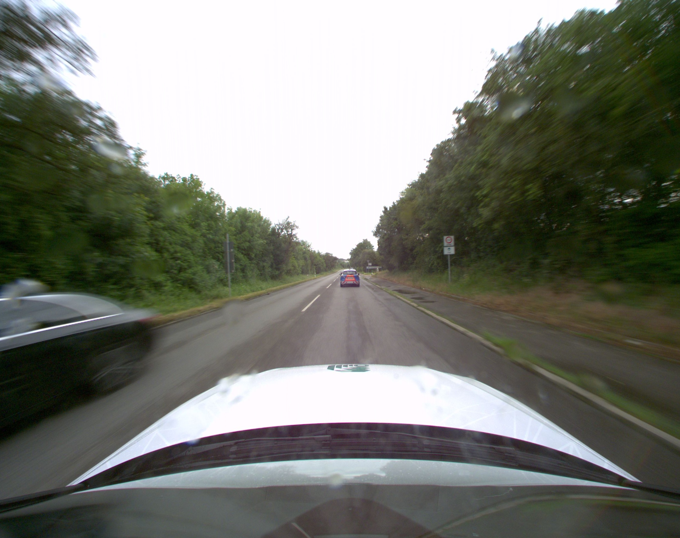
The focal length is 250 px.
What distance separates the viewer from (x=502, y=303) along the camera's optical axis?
8443 mm

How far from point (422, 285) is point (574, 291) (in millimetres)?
10595

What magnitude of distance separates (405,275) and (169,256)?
1851cm

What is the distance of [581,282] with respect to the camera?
7.00m

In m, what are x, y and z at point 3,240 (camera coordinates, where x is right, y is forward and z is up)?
(-11.11, 8.27, 0.86)

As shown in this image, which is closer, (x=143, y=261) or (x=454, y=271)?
(x=143, y=261)

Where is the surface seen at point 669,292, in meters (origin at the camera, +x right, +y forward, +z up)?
(6.20, 4.86, -0.47)

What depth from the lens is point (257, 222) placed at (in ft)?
104

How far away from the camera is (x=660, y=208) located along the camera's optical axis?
19.6ft

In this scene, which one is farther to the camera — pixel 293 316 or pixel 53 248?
pixel 53 248

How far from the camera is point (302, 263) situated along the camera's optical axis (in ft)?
192

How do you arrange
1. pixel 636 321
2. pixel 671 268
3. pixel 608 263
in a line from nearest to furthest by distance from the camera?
pixel 636 321 → pixel 671 268 → pixel 608 263

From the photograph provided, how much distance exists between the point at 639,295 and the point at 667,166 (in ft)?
9.53

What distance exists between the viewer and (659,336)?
4.21 m

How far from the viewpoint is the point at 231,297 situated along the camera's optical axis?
14.9 metres

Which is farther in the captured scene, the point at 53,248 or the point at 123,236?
the point at 123,236

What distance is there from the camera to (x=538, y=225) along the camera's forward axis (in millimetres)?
9773

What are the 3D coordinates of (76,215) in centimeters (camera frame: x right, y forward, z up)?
(-1178, 1116, 227)

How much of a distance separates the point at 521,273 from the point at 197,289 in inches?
662

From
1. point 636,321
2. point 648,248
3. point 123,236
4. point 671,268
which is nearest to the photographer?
point 636,321

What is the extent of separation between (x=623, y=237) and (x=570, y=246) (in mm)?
1602

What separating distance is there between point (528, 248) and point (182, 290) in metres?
17.5

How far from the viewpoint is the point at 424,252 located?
24.2 metres
